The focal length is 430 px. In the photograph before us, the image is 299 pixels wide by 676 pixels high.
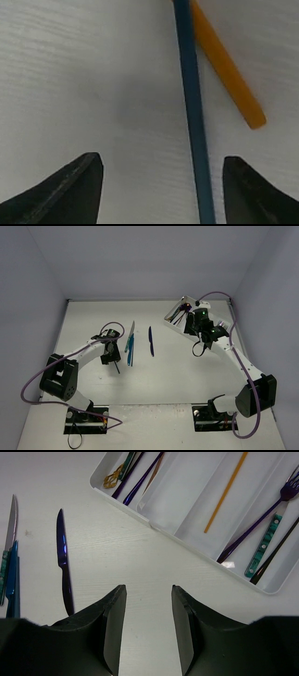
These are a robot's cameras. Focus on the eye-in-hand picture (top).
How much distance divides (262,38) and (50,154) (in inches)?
3.65

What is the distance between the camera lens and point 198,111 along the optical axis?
155 mm

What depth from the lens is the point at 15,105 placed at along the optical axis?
0.530ft

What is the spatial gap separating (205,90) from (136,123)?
0.029m

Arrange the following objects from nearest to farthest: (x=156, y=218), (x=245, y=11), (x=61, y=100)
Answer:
(x=245, y=11)
(x=61, y=100)
(x=156, y=218)

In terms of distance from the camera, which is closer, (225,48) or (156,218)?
(225,48)

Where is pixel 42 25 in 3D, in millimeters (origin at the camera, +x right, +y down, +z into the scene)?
(-35, -29, 145)

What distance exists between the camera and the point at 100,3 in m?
0.140

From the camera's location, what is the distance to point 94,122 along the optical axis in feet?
0.535

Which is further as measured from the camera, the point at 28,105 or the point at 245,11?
the point at 28,105

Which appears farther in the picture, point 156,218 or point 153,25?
point 156,218

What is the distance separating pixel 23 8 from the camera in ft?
0.466

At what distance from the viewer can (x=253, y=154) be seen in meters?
0.166

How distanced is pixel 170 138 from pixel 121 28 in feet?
0.154

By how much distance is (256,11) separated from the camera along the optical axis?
0.137m

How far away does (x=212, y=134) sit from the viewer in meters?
0.162

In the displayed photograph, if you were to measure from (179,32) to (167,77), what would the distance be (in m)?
0.019

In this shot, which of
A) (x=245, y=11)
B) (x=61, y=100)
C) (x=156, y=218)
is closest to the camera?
(x=245, y=11)

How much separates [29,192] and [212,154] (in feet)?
0.265

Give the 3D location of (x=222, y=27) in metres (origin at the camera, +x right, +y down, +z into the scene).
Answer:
(0.024, -0.028, 0.141)

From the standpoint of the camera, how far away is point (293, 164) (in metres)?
0.167

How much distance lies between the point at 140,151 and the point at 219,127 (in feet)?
0.106

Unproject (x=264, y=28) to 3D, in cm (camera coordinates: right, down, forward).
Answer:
(3.9, -2.8, 14.0)
